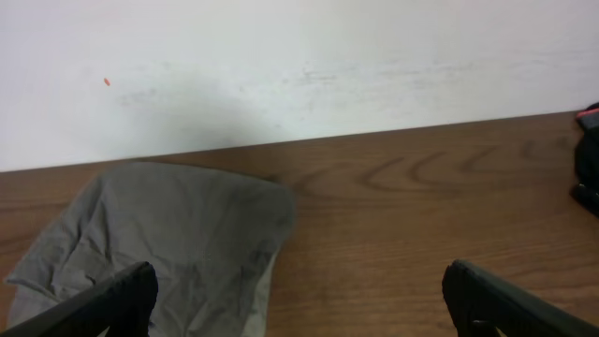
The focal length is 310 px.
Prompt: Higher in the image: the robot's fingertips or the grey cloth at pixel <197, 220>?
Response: The grey cloth at pixel <197, 220>

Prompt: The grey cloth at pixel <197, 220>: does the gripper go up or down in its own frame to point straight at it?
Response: Down

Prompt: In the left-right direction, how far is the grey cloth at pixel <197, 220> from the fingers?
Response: Left: 14.0 cm

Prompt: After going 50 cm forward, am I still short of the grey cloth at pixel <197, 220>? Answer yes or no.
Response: No

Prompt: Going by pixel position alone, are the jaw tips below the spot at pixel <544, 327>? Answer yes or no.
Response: No

